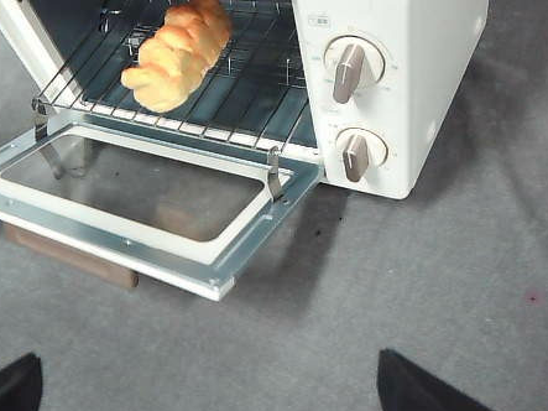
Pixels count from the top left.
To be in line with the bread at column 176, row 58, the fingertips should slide 2.5 cm to the left.
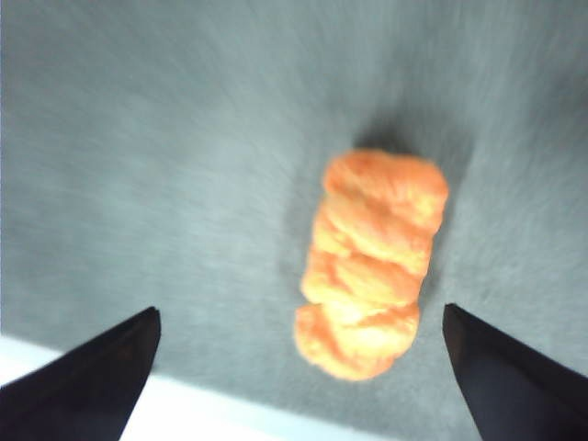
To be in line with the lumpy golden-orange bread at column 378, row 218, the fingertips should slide 3.3 cm to the right.
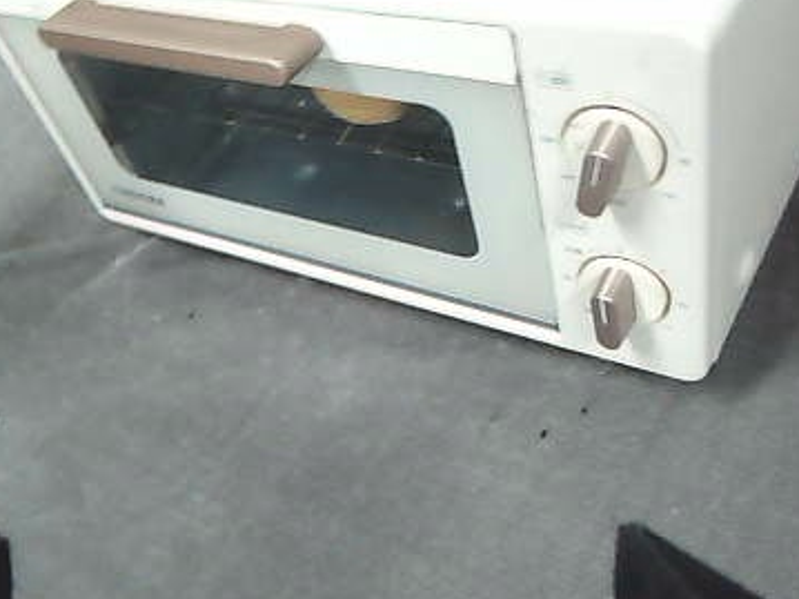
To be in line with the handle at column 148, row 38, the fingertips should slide 6.8 cm to the left.
